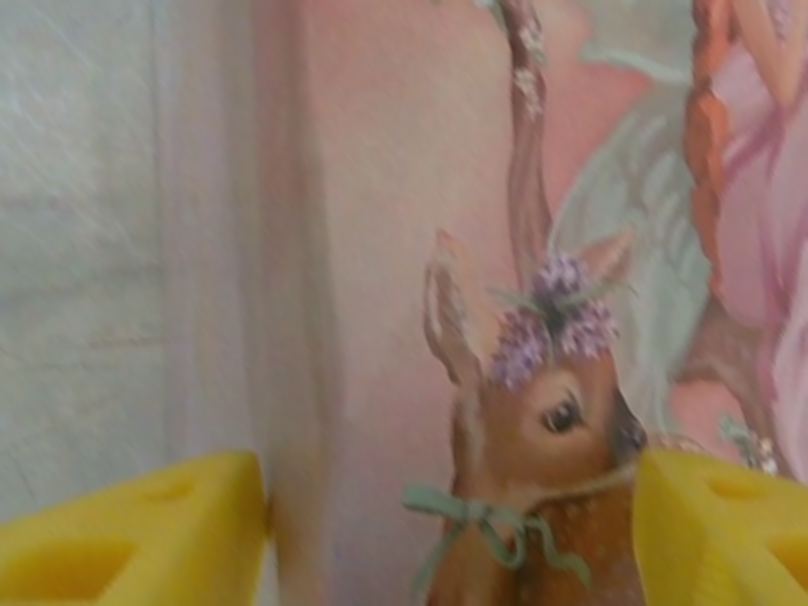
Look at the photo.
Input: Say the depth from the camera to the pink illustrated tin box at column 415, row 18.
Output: 3.5 inches
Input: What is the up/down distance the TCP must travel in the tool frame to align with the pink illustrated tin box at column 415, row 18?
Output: up by 2.0 inches
